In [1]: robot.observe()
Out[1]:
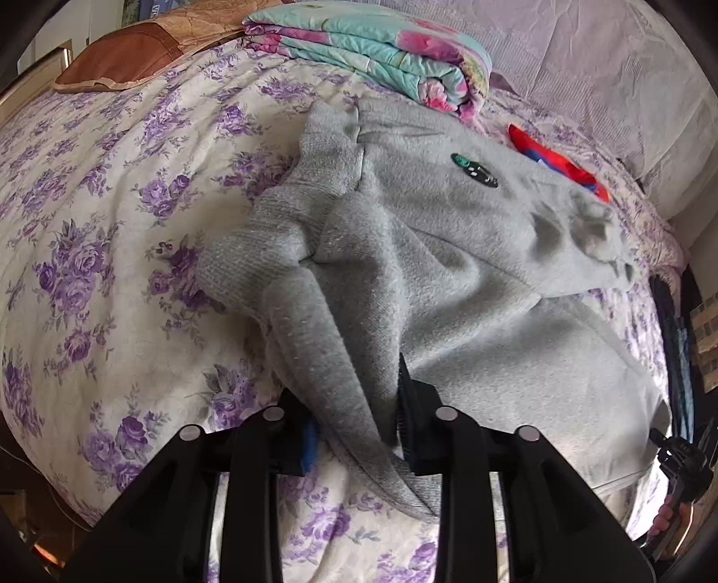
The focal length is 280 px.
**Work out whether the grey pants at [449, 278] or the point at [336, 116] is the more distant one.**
the point at [336, 116]

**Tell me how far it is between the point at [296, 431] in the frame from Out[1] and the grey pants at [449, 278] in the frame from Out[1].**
around 0.109 m

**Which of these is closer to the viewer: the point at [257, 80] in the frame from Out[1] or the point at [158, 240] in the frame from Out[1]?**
the point at [158, 240] in the frame from Out[1]

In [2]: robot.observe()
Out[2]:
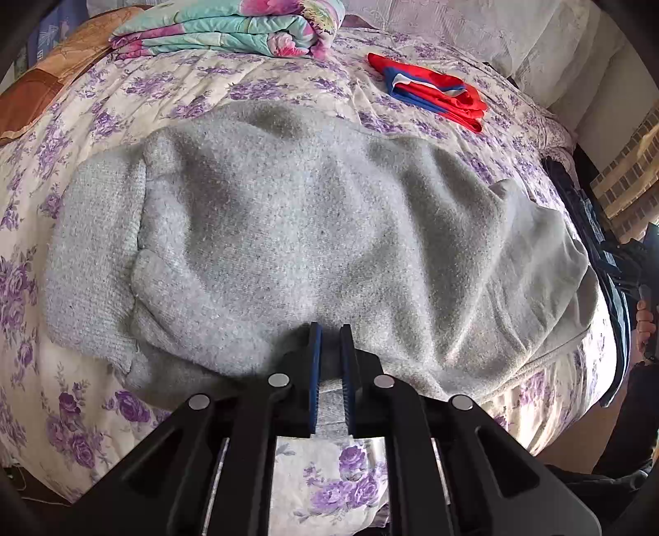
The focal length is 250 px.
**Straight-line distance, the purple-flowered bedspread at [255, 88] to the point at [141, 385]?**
around 0.297 m

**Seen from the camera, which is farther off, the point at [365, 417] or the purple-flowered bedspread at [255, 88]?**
the purple-flowered bedspread at [255, 88]

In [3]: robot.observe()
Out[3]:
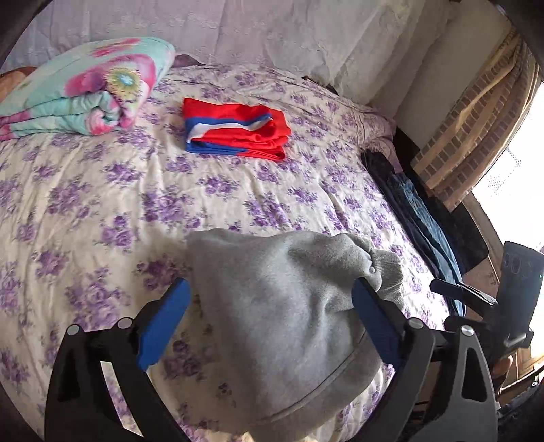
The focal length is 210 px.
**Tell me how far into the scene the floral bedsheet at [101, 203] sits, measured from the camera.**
around 0.201 m

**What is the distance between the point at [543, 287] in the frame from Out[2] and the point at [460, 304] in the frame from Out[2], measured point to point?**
around 0.165 m

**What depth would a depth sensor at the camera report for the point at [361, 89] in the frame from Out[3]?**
around 0.696 m

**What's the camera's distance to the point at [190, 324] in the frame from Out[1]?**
around 0.118 m

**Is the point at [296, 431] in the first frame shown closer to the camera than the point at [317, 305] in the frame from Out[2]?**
yes

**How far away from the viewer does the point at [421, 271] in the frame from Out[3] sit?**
around 0.433 m

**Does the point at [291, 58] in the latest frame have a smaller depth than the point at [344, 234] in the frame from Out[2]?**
no

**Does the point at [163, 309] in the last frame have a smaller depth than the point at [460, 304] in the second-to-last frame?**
yes

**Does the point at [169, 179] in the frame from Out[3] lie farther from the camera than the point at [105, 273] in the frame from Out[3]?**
yes

